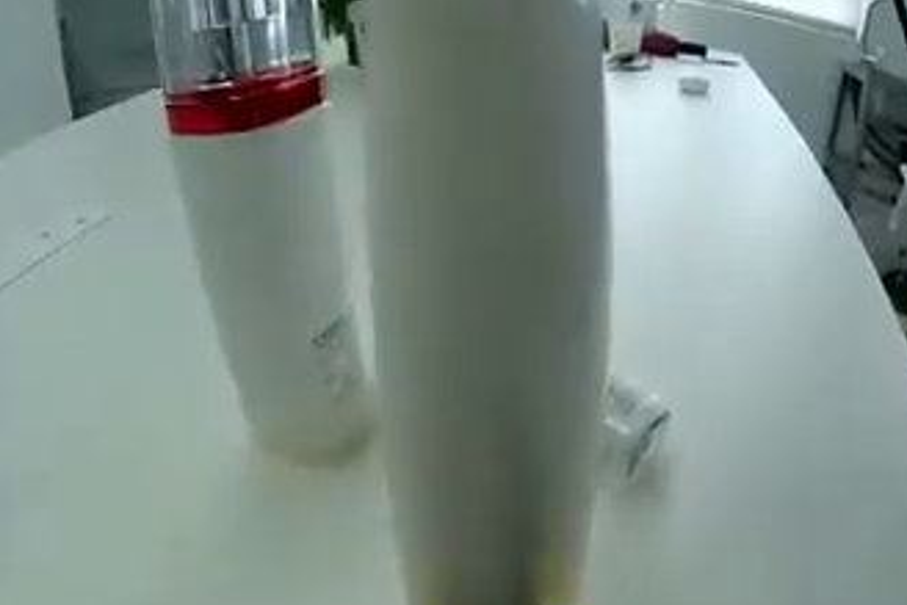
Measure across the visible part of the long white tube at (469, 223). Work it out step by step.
Real size ≈ 2.5 cm
Edge pixels: (369, 226), (609, 221)
Apparent size = √((609 - 369)² + (226 - 221)²) = 240 px
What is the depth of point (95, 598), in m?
0.152
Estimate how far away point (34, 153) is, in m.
0.659
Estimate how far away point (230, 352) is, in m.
0.175
